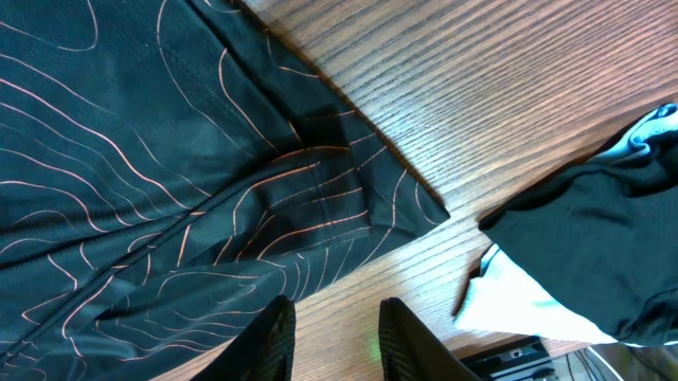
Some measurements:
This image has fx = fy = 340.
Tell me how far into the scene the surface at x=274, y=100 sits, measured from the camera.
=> 14.1 centimeters.
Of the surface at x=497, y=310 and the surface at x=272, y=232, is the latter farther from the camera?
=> No.
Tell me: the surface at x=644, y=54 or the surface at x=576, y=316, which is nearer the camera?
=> The surface at x=644, y=54.
